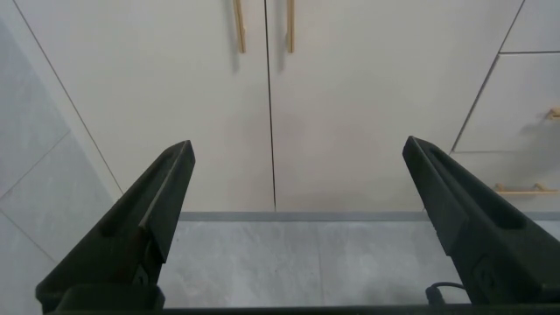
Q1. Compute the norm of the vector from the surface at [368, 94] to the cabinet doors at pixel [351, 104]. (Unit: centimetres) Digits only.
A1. 3.6

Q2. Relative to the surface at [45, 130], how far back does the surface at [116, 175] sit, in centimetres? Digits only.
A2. 14.5

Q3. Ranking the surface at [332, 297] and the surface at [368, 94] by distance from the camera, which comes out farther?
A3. surface at [332, 297]

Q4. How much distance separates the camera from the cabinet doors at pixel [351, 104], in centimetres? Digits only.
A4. 53.8

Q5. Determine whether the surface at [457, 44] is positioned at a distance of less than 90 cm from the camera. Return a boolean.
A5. True

